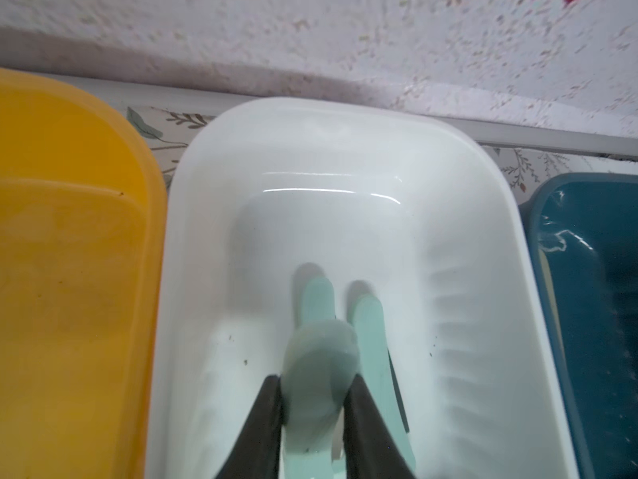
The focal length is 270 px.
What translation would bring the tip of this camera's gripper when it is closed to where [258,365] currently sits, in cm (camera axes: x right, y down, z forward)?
(-3.1, 1.1, 4.3)

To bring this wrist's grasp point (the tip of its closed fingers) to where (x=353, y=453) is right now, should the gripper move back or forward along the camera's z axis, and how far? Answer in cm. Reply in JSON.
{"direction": "back", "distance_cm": 3.1}

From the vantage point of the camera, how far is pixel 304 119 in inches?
4.66

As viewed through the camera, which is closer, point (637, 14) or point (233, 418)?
point (233, 418)

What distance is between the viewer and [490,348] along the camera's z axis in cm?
14.8

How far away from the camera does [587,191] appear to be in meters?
0.165

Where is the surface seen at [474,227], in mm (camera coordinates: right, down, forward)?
(90, -7, 155)

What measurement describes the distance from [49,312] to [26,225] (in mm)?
43

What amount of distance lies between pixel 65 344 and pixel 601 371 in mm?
330

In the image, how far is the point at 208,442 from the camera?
12.0cm

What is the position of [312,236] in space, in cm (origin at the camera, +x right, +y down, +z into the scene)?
(-0.5, -0.2, 16.1)

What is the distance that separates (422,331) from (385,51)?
0.175 m

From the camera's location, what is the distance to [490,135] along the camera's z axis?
235 mm

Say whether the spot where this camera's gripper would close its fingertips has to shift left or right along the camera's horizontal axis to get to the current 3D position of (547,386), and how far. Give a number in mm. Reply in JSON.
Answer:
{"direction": "right", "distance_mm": 104}

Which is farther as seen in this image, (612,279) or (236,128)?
(612,279)

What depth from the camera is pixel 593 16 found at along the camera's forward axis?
172mm

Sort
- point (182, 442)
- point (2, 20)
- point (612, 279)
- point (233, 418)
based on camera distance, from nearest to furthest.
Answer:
1. point (182, 442)
2. point (233, 418)
3. point (2, 20)
4. point (612, 279)

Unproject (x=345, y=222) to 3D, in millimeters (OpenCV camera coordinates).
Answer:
(16, -10, 167)

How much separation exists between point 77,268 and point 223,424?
10.4 centimetres

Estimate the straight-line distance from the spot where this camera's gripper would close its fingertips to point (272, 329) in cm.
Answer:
5.5

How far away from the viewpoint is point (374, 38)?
174 mm

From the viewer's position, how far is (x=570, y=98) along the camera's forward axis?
23.7 centimetres

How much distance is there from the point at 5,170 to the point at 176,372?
0.424 ft

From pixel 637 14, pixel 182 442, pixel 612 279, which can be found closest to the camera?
pixel 182 442

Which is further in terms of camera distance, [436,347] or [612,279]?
[612,279]

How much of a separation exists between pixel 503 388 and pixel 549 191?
10.7cm

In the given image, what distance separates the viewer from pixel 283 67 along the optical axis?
0.186 m
